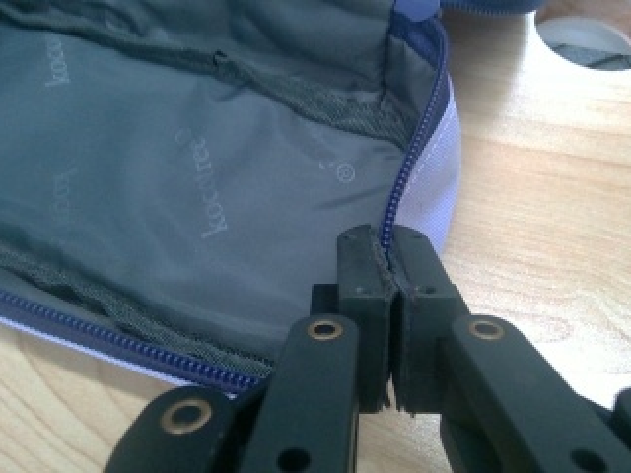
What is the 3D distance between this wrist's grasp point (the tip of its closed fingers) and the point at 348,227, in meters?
0.018

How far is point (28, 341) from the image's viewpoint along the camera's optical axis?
5.22 inches

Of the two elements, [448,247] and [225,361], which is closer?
[225,361]

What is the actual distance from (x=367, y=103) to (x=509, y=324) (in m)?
0.099

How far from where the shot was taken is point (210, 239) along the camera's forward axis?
127 millimetres

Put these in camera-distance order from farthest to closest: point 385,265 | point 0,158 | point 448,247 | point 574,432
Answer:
point 0,158 → point 448,247 → point 385,265 → point 574,432

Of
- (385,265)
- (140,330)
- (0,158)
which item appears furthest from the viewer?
(0,158)

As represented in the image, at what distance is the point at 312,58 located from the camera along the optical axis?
152 mm

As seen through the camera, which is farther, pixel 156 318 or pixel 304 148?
pixel 304 148

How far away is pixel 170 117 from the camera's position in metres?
0.160

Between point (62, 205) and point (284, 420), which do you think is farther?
point (62, 205)

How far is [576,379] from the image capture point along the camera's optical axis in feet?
0.372

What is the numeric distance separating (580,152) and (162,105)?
15.2 cm

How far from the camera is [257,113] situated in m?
0.155

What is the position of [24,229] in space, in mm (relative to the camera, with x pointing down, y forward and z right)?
(-2, 136, -89)

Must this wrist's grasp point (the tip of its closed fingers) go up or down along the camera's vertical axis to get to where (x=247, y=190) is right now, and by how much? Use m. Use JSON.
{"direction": "up", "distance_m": 0.021}

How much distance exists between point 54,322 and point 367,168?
0.093m

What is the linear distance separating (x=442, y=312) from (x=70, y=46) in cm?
18.6

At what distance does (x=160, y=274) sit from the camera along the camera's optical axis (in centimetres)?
12.0

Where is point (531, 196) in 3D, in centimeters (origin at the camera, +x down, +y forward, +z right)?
(-1.4, 13.8, 7.2)

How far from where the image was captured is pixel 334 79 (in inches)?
6.03

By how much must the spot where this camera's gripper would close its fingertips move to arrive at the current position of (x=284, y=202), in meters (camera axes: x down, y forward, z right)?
(-0.017, 0.020, -0.025)

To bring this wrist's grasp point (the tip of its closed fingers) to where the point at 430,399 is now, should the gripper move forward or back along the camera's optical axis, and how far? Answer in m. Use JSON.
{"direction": "back", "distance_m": 0.036}

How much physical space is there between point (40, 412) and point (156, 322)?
4.9 centimetres

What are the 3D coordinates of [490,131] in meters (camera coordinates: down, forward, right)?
(-0.038, 0.151, 0.063)

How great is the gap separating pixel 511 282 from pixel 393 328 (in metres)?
0.065

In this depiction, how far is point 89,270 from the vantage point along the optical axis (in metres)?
0.123
